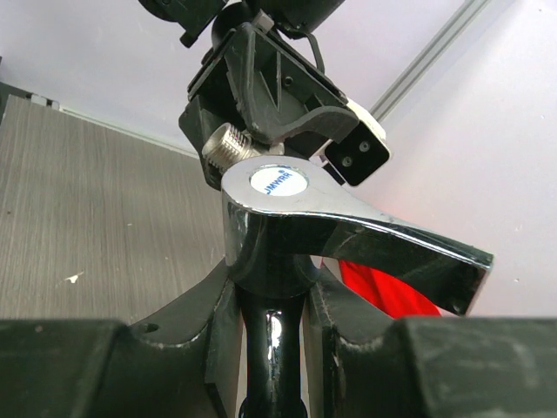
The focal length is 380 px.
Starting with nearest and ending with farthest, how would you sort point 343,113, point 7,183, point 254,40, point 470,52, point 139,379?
1. point 139,379
2. point 254,40
3. point 343,113
4. point 7,183
5. point 470,52

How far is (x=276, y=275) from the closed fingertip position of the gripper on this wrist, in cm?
5.3

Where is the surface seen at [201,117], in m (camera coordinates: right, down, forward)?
(-0.043, -0.051, 0.211)

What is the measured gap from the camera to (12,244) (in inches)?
15.70

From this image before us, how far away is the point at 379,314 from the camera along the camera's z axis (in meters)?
0.084

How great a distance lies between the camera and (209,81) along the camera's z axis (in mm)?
223

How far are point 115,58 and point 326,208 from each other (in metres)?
0.694

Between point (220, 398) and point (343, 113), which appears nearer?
point (220, 398)

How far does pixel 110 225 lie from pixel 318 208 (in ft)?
1.550

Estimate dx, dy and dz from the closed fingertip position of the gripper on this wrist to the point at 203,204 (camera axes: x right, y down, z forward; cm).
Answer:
(-12.8, -2.8, 50.7)

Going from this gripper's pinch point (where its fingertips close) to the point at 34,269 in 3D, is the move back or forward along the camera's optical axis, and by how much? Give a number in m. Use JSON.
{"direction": "forward", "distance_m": 0.245}

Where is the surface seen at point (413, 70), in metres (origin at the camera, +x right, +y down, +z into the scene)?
(0.310, -0.318, 0.862)

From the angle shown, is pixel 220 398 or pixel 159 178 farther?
pixel 159 178

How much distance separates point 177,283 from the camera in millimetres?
497

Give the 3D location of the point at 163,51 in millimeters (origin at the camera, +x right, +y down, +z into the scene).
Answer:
(-206, -281, 674)

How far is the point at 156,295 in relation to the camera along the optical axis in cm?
46.4

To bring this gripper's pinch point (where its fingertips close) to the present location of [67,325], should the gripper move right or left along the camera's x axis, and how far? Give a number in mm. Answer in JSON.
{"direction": "left", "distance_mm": 16}

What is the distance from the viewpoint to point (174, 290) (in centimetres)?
48.5

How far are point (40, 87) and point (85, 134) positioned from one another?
14.7 cm

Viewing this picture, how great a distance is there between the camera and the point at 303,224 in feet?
0.282

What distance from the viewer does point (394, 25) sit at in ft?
2.561

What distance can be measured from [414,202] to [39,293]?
0.698 meters

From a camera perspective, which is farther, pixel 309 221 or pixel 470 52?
pixel 470 52

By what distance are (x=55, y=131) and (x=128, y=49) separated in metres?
0.199

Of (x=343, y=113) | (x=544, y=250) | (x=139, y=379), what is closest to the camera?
(x=139, y=379)

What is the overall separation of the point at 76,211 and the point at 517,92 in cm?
77.4

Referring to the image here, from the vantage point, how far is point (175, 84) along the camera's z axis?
0.722 metres
